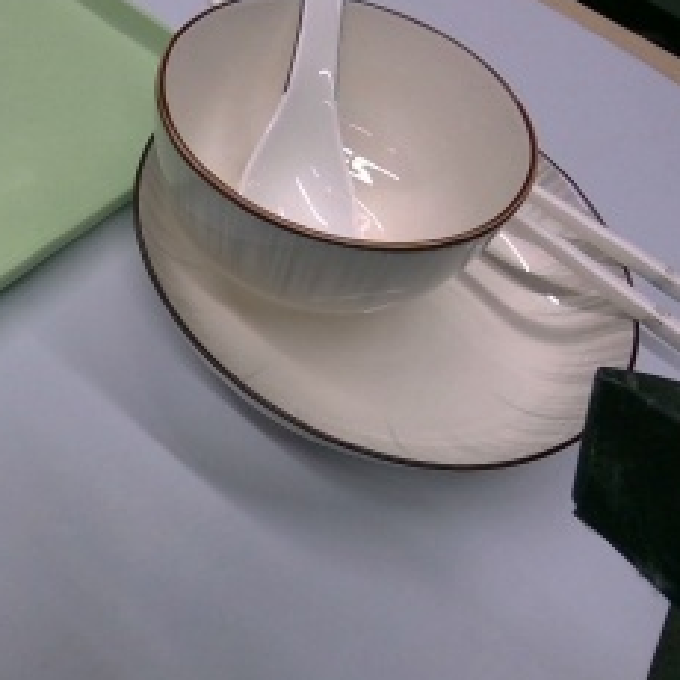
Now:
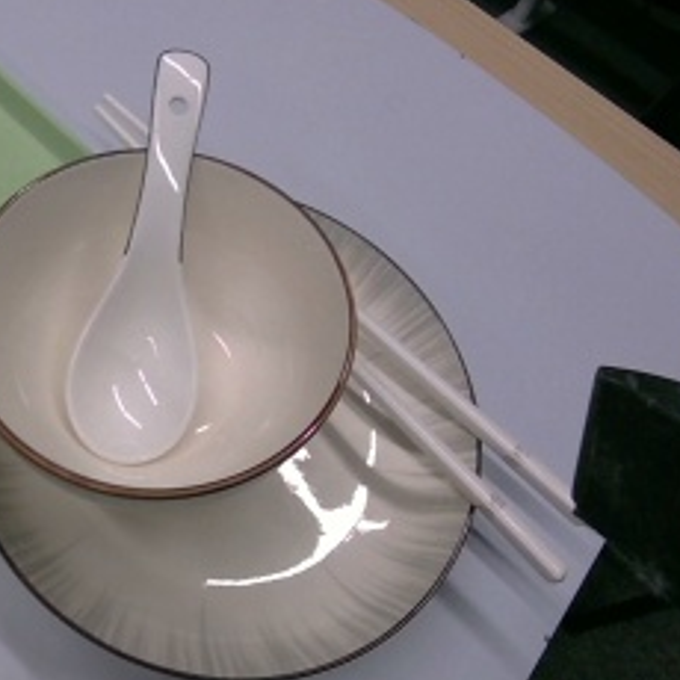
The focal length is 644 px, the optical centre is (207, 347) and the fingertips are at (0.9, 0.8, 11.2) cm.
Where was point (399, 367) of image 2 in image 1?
[550, 211]
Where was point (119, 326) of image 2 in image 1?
[283, 157]
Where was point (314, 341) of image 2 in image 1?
[480, 170]
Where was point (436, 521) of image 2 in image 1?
[593, 346]
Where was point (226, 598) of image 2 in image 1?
[406, 415]
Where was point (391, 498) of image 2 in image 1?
[543, 336]
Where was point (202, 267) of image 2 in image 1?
[358, 106]
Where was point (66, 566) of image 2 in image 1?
[259, 379]
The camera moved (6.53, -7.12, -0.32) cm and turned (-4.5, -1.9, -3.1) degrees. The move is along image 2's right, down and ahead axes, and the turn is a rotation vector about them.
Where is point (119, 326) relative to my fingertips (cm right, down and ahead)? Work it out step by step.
Same point in image 1: (283, 157)
Lens distortion: small
Corrected for the turn = (283, 157) rotated by (4.5, 1.9, 3.1) degrees = (319, 105)
Disparity in y = 105 - 326 = -221 px
Pixels from centre = 105 - 347 = -242 px
Depth = (focal length * move down - pixels from centre * move ahead) / disparity = (644 * (-7.12) - (-242) * (-0.32)) / (-221) = (-4585.28 - 77.44) / (-221) = -4662.72 / (-221) = 21.1 cm
Right of the camera = (x - centre x) * depth / focal length = (119 - 207) * 21.1 / 644 = -2.9 cm
Down from the camera = (y - centre y) * depth / focal length = (326 - 347) * 21.1 / 644 = -0.7 cm
From the fingertips = (right, down, depth) - fingertips = (-2.9, -0.7, 21.1) - (0.9, 0.8, 11.2) = (-3.8, -1.5, 9.9) cm
Would closing now pinch that exact spot? no
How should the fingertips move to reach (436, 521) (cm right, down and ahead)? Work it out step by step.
Same point in image 1: (593, 346)
Lens distortion: small
Corrected for the turn = (593, 346) rotated by (4.5, 1.9, 3.1) degrees = (624, 317)
Disparity in y = 317 - 521 = -204 px
Pixels from centre = 317 - 347 = -30 px
Depth = (focal length * move down - pixels from centre * move ahead) / disparity = (644 * (-7.12) - (-30) * (-0.32)) / (-204) = (-4585.28 - 9.6) / (-204) = -4594.88 / (-204) = 22.5 cm
Right of the camera = (x - centre x) * depth / focal length = (436 - 207) * 22.5 / 644 = 8.0 cm
Down from the camera = (y - centre y) * depth / focal length = (521 - 347) * 22.5 / 644 = 6.1 cm
From the fingertips = (right, down, depth) - fingertips = (8.0, 6.1, 22.5) - (0.9, 0.8, 11.2) = (7.1, 5.3, 11.3) cm
Would closing now pinch that exact spot? no
